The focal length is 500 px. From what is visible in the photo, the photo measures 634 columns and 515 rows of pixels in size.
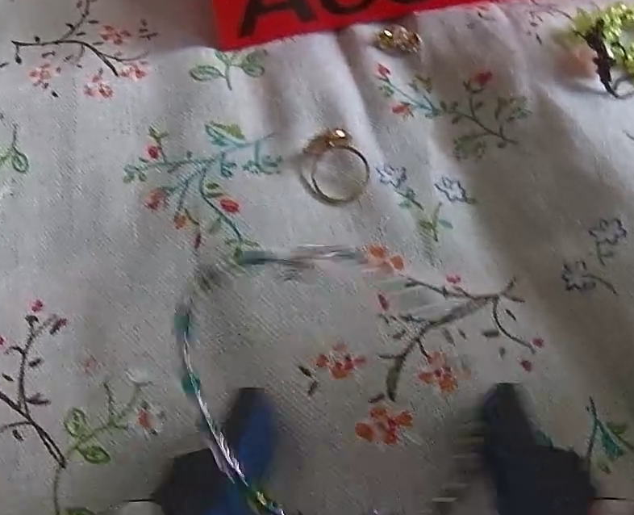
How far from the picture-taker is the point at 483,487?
115 millimetres

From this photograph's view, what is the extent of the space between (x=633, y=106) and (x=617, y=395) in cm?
10.1

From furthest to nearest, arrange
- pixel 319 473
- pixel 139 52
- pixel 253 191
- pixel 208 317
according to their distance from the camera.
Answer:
1. pixel 139 52
2. pixel 253 191
3. pixel 208 317
4. pixel 319 473

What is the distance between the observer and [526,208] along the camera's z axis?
0.517 feet

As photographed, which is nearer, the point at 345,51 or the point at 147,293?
the point at 147,293

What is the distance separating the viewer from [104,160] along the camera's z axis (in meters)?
0.17

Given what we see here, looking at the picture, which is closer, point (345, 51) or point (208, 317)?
point (208, 317)

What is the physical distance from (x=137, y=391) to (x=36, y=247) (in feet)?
0.18

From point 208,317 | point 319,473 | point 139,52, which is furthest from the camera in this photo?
point 139,52

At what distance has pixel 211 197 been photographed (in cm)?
16.0

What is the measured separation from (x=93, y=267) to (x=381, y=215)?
0.260ft

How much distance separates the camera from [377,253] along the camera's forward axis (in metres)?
0.15

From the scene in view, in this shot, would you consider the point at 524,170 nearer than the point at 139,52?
Yes

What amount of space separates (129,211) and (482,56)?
4.84 inches

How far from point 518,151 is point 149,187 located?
0.11 meters

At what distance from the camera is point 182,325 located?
140 millimetres

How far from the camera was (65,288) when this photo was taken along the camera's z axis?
0.15 meters

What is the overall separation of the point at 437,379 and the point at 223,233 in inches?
2.62

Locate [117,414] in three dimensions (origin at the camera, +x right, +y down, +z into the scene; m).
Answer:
(-0.047, 0.036, 0.128)

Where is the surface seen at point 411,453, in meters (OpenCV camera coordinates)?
(0.020, 0.042, 0.120)

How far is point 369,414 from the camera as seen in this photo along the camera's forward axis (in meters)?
0.13

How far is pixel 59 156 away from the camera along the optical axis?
0.552 feet

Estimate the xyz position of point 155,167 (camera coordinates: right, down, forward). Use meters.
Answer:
(-0.048, -0.026, 0.167)
